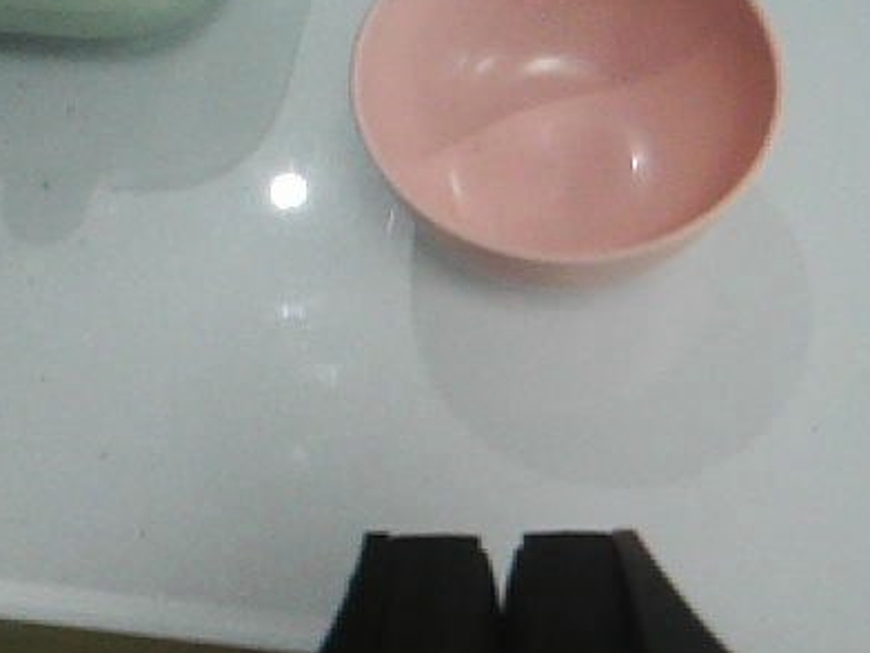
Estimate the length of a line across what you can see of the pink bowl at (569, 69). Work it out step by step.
Physical span ≈ 13.4 cm
Edge pixels: (353, 93), (777, 93)
Span in pixels = 777 - 353 = 424 px
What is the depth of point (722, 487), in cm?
34.6
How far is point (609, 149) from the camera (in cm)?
38.8
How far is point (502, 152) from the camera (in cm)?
39.1
